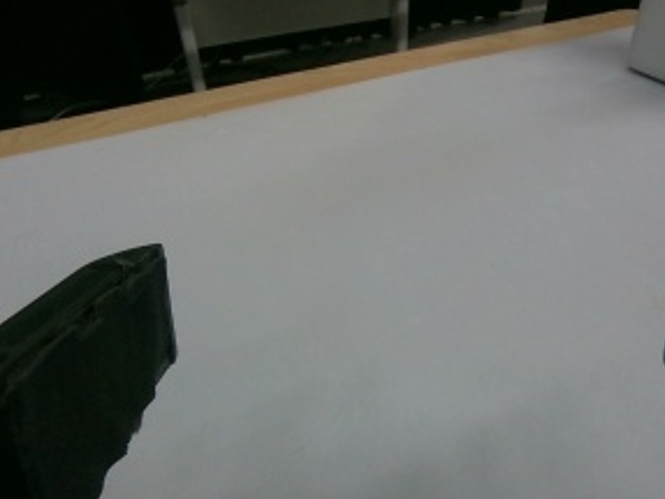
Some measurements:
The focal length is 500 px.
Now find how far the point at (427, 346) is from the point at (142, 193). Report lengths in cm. 20.3 cm
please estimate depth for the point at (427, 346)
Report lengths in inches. 8.6 in
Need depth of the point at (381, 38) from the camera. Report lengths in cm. 222.9 cm
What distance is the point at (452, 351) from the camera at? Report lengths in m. 0.215 m
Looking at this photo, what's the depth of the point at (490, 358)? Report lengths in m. 0.211 m
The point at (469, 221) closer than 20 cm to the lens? nope
